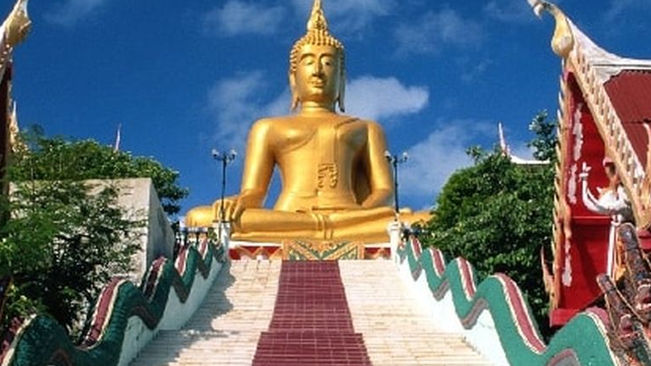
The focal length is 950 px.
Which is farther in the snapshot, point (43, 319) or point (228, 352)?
point (228, 352)

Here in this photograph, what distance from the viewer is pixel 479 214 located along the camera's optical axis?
16769mm

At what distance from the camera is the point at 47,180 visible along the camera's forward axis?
13.1 meters

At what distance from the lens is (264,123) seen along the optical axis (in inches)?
995

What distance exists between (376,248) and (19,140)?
965cm

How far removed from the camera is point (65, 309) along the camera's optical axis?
11140 mm

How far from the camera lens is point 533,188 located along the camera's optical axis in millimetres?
17072

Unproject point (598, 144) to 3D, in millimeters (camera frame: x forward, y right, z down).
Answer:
(12656, 3607, -510)

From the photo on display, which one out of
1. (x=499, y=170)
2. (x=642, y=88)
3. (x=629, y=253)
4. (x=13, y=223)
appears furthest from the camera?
(x=499, y=170)

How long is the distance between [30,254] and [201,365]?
6.72 ft

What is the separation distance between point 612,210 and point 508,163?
33.2ft

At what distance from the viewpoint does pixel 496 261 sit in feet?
51.6

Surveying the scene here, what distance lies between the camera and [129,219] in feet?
49.6

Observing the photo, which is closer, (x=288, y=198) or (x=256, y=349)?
(x=256, y=349)

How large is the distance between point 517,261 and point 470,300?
497 cm

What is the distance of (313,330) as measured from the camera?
1204cm

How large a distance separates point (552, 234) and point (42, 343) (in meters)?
9.57

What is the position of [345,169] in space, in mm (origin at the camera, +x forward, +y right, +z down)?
(24517, 518, -352)

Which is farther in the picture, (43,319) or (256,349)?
(256,349)

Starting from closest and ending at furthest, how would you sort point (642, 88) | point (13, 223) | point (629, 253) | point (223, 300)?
point (629, 253)
point (13, 223)
point (642, 88)
point (223, 300)

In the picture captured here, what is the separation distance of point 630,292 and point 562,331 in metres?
1.35

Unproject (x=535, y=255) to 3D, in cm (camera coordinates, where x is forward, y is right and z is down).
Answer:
(1555, 341, 118)

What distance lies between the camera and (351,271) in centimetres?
1764
